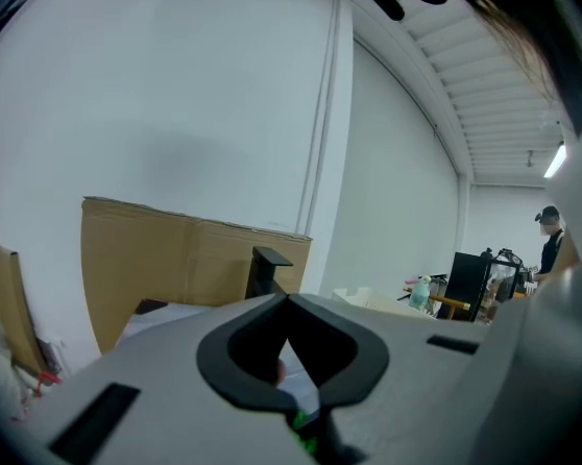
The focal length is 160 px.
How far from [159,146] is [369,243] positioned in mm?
1093

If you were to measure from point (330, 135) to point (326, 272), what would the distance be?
0.641m

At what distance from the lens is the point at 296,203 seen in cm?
46.4

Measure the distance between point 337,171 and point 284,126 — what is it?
222mm

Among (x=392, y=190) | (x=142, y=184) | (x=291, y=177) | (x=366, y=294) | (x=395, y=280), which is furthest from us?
(x=395, y=280)

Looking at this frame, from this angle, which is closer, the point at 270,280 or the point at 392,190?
the point at 270,280

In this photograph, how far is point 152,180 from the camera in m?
0.282

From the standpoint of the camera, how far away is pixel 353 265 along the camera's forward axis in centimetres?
89.8

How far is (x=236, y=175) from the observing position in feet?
1.222

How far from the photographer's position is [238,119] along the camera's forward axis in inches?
13.64

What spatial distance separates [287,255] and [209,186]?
274 mm

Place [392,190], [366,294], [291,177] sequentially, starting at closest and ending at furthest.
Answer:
[291,177], [366,294], [392,190]

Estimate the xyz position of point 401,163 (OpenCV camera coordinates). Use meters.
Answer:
(0.874, -0.530, 1.022)

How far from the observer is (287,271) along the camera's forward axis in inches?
17.27

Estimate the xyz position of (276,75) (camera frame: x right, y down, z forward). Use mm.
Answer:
(-43, -505, 364)

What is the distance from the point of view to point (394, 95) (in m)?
0.939

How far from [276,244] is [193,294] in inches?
9.68

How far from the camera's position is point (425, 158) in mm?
1265

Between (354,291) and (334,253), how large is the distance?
0.765 feet

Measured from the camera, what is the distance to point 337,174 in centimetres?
48.5

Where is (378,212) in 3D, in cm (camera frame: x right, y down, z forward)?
(56.7, -12.5, 94.2)

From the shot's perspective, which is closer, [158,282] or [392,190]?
[158,282]

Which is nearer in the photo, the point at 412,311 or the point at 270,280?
the point at 270,280
